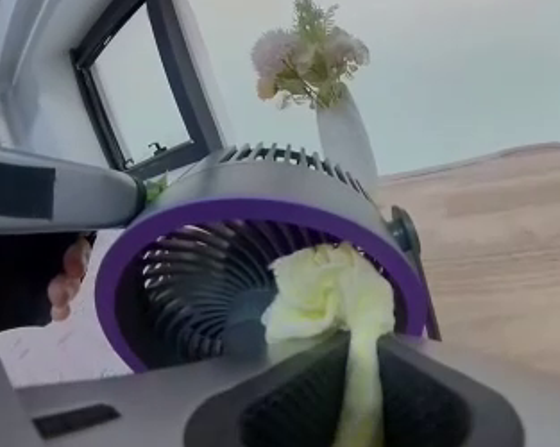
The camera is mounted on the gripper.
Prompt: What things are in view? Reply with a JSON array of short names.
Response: ["fan", "cloth", "vase", "flowers", "window", "hand", "gripper"]

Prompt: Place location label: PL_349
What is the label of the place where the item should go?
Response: PL_349

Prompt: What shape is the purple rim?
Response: The purple rim is round, like a ring.

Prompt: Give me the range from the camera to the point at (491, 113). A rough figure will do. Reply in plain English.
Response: The camera is separated from the point at (491, 113) by 63 centimetres.

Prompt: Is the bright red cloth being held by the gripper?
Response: The cloth at the gripper is pale yellow, not bright red.

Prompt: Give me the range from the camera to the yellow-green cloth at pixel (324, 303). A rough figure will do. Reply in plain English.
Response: In camera coordinates, the yellow-green cloth at pixel (324, 303) has a depth of 11 centimetres.

